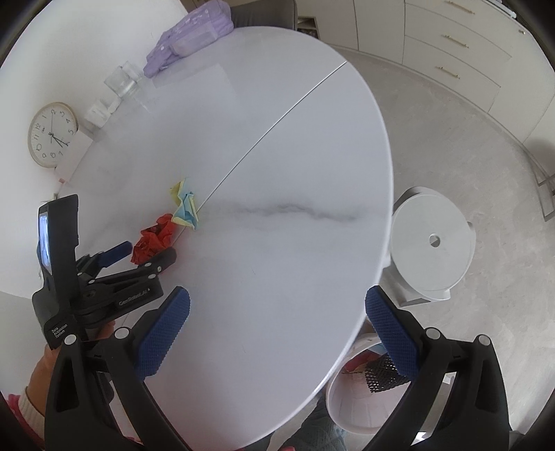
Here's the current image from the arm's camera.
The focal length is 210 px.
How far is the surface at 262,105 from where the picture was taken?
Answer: I'd estimate 11.1 inches.
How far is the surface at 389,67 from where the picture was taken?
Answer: I'd estimate 46.1 inches.
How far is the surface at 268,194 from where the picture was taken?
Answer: I'd estimate 9.2 inches.
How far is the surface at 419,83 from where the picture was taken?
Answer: I'd estimate 41.8 inches.
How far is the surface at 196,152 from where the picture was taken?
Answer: I'd estimate 11.4 inches.
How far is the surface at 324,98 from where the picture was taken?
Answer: I'd estimate 10.1 inches.
